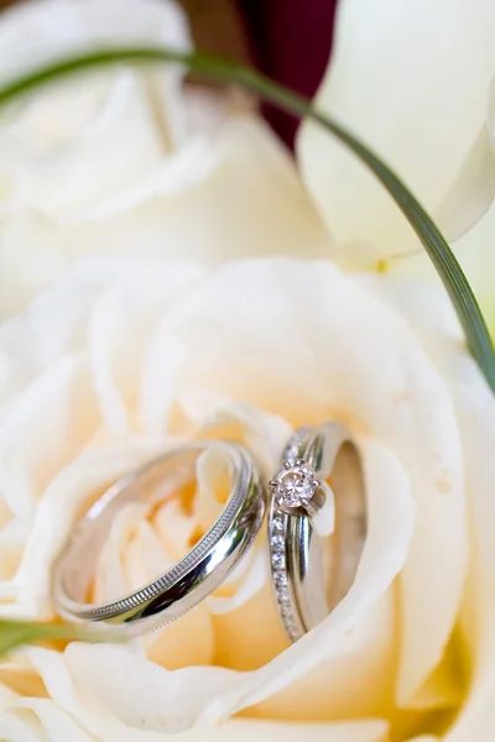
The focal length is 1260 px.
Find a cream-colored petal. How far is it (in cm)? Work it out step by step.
Location: (340, 383)
Opposite edges: (236, 265), (463, 580)
Apparent span = sqrt((463 - 236)**2 + (580 - 265)**2) = 388 px
Real span ~ 3.5 cm
Distance from the camera = focal length * real span / apparent span = 1260 * 3.5 / 388 = 11.4 cm
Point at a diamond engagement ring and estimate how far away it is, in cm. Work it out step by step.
Location: (313, 516)
Opposite edges: (296, 639), (331, 422)
Apparent span = sqrt((331 - 296)**2 + (639 - 422)**2) = 220 px
Real span ~ 2.0 cm
Distance from the camera = focal length * real span / apparent span = 1260 * 2.0 / 220 = 11.5 cm
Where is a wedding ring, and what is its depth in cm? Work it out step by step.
Location: (187, 569)
Opposite edges: (61, 614), (256, 473)
Apparent span = sqrt((256 - 61)**2 + (614 - 473)**2) = 241 px
Real span ~ 2.2 cm
Distance from the camera = focal length * real span / apparent span = 1260 * 2.2 / 241 = 11.5 cm
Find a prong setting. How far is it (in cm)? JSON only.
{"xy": [293, 485], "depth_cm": 11.1}
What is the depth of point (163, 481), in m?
0.122
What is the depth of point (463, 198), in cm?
10.0
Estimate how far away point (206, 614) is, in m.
0.111
